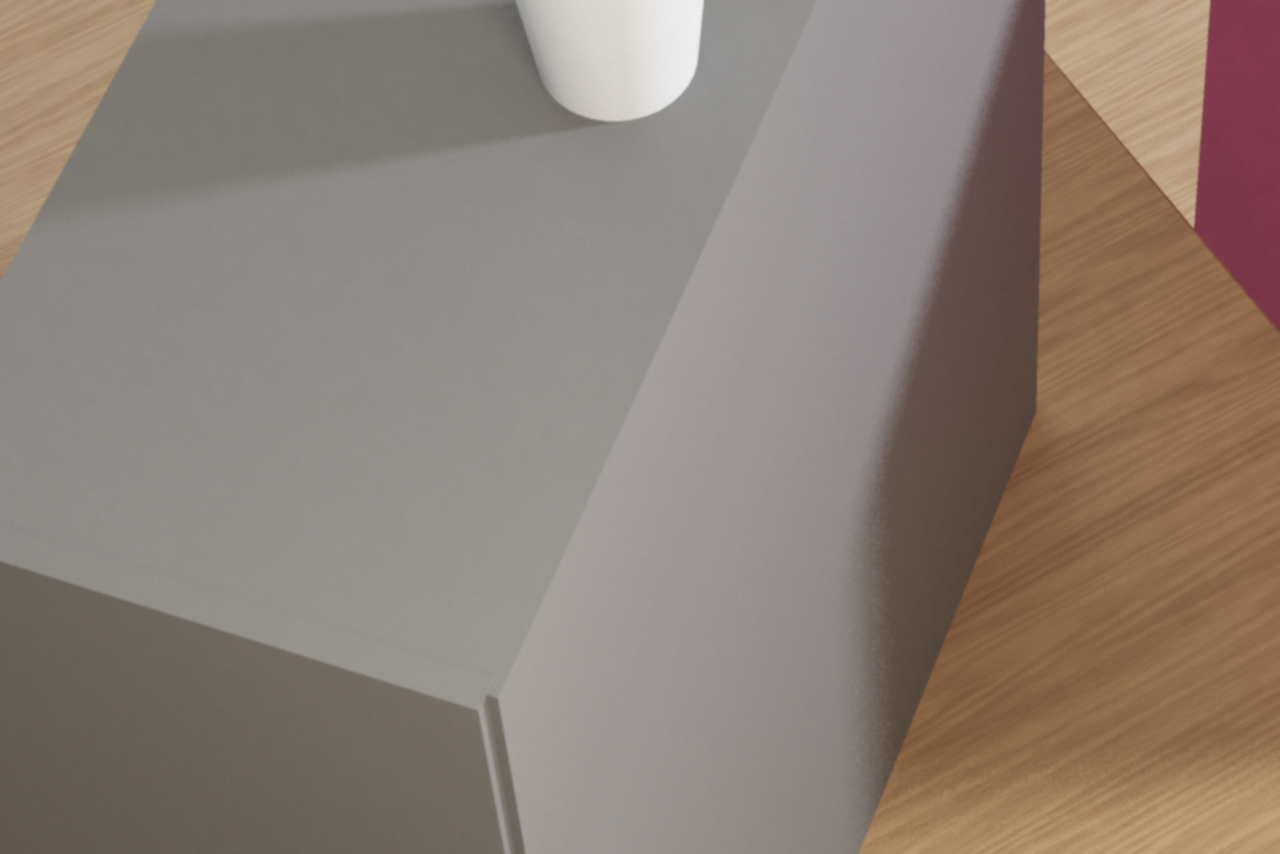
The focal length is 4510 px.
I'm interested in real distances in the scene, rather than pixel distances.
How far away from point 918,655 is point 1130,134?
1095 millimetres

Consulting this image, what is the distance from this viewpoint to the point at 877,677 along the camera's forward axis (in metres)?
1.746

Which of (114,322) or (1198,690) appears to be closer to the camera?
(114,322)

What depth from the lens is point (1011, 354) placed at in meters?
1.828

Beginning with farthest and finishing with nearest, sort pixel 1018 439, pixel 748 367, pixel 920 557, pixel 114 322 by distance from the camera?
pixel 1018 439 → pixel 920 557 → pixel 748 367 → pixel 114 322

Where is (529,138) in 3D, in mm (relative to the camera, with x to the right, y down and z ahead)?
(-33, -85, 1327)

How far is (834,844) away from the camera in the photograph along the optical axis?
1.757 meters

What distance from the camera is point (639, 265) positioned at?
1.299 m

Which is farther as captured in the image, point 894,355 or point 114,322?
point 894,355

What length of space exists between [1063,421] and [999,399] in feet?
0.317

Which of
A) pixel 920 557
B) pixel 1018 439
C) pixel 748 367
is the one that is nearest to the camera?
pixel 748 367

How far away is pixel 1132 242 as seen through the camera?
1.969 metres

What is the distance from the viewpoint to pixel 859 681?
67.43 inches

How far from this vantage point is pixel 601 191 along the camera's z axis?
4.313 ft

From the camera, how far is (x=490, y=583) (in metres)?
1.244

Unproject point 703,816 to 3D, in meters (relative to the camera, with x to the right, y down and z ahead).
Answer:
(0.021, 0.131, 1.515)

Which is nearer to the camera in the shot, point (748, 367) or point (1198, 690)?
point (748, 367)

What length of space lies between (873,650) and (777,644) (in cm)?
17.6

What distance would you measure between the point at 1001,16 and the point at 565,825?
41.5cm

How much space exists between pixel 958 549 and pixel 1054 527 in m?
0.071

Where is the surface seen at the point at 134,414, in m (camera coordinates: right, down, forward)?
(-0.144, -0.004, 1.282)

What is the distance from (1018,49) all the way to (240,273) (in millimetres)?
450

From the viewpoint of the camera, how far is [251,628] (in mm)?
1240
